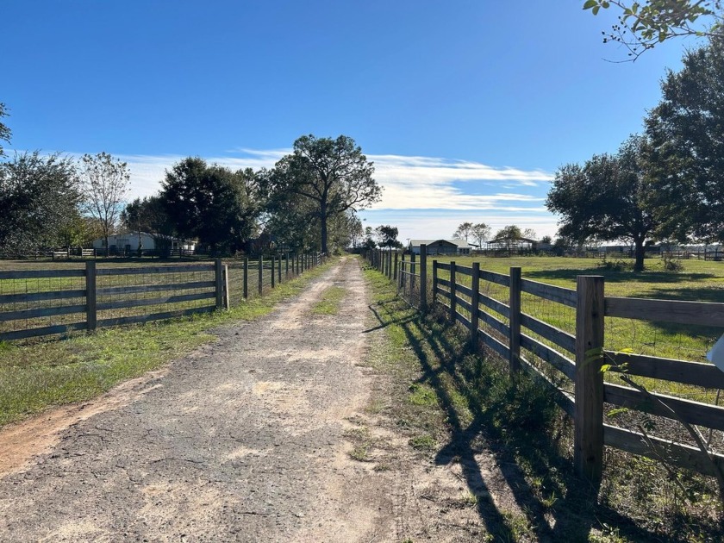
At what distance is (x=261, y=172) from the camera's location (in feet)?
210

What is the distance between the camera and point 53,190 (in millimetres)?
15383

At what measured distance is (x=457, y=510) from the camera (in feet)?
9.88

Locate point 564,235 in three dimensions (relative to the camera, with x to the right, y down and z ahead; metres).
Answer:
(16.55, -2.92, 37.88)

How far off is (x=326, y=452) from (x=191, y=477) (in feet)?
3.44

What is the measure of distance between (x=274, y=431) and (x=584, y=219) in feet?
120

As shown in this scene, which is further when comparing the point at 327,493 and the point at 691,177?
the point at 691,177

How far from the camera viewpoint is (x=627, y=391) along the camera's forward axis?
3.30m

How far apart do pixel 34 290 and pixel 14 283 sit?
335 cm

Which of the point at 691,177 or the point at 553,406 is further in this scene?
the point at 691,177

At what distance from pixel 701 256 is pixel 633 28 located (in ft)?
281

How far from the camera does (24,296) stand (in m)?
7.73

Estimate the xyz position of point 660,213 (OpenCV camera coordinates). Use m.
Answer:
(14.78, -2.88, 23.00)

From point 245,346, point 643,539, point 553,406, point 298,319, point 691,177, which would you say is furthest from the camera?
point 691,177

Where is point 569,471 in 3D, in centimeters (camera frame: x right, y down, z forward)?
(155, 150, 347)

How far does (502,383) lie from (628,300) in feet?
7.05

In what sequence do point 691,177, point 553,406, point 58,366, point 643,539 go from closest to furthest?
point 643,539
point 553,406
point 58,366
point 691,177

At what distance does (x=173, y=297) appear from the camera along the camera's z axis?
10.3m

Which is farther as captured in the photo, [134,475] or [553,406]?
[553,406]

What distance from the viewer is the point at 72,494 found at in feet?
10.3

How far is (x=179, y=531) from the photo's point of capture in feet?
9.00

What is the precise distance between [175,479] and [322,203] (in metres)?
55.8

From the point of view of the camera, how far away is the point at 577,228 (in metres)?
36.6
